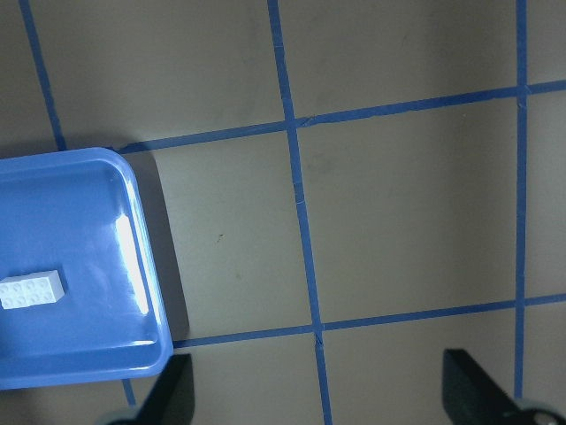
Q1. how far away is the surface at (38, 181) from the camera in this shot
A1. 448 mm

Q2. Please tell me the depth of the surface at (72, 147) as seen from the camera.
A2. 439 mm

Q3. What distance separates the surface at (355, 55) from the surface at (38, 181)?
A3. 363 mm

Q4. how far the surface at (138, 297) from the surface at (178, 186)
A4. 144 mm

